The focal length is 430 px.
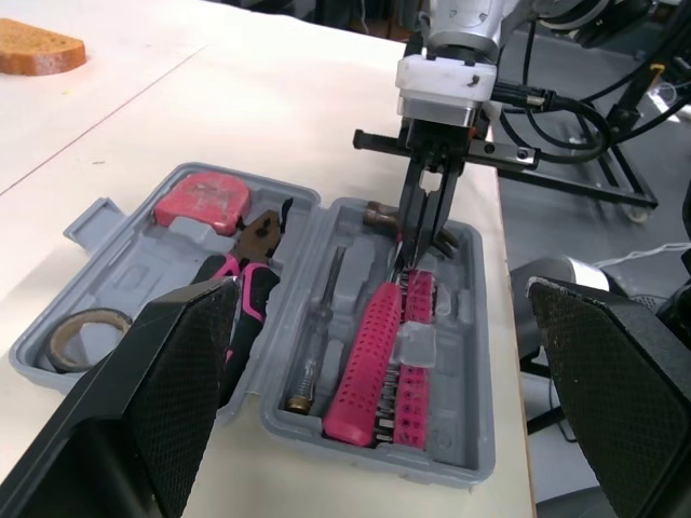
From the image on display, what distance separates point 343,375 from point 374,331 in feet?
0.111

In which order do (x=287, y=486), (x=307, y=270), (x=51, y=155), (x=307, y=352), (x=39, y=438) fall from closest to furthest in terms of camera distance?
1. (x=39, y=438)
2. (x=287, y=486)
3. (x=307, y=352)
4. (x=307, y=270)
5. (x=51, y=155)

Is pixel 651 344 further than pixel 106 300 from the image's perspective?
No

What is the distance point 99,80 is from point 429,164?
393 millimetres

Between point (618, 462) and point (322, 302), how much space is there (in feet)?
0.677

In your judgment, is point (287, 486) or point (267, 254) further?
point (267, 254)

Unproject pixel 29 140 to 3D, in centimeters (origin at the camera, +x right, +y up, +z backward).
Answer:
(-27.1, 9.9, -36.5)

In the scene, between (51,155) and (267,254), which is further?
(51,155)

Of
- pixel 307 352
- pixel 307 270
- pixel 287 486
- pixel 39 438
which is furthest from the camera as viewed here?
pixel 307 270

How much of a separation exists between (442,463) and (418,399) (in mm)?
32

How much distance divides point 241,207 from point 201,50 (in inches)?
13.99

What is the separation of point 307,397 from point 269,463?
0.116ft

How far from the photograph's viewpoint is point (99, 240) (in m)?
0.267

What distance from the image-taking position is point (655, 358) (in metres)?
0.064

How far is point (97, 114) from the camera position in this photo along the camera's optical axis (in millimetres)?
412

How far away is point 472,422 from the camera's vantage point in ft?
0.736

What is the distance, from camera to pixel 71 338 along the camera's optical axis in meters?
0.227

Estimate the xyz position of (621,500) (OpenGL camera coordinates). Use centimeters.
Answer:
(4.5, -4.0, -6.9)

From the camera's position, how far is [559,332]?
90mm

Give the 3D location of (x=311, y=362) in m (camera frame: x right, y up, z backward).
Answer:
(-0.019, -0.059, -0.237)

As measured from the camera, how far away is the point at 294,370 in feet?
0.752

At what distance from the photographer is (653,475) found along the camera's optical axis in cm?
6.2

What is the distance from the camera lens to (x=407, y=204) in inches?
11.31
